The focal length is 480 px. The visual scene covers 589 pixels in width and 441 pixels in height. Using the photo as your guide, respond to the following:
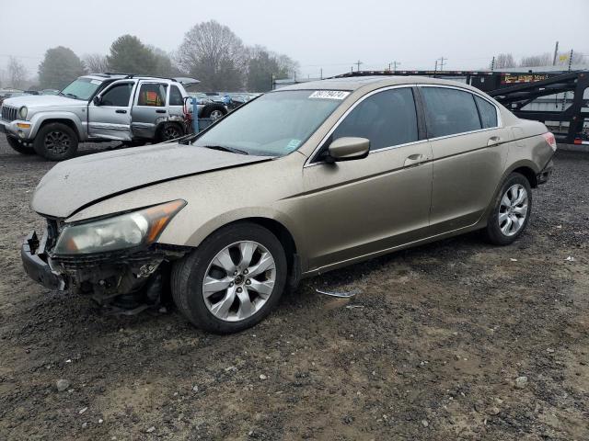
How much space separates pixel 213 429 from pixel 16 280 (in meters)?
2.60

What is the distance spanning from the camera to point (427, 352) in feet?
9.50

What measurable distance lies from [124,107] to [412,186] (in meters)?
9.09

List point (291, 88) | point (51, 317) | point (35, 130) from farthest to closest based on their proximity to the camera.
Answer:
point (35, 130), point (291, 88), point (51, 317)

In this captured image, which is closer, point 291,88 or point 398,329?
point 398,329

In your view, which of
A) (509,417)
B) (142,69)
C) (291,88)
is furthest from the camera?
(142,69)

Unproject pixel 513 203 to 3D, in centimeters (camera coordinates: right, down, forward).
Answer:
(217, -17, 474)

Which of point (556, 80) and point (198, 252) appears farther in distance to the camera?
point (556, 80)

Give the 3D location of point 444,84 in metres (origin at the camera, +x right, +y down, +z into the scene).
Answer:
(1.33, -1.22, 4.25)

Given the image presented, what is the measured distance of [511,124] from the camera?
4688 mm

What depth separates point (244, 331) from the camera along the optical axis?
3.10 metres

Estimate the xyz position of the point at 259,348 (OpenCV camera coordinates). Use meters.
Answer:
(-0.21, 0.79, 2.93)

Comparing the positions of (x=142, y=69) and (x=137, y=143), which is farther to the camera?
(x=142, y=69)

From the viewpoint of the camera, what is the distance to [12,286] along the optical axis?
151 inches

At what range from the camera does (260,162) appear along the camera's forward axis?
314cm

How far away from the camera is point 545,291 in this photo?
149 inches

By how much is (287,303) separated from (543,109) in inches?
498

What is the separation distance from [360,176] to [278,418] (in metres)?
1.78

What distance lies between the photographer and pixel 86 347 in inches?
115

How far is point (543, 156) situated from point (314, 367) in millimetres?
3599

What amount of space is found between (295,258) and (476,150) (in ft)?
6.81

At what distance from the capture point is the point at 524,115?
11711 mm

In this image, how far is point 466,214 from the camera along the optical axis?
4273 mm
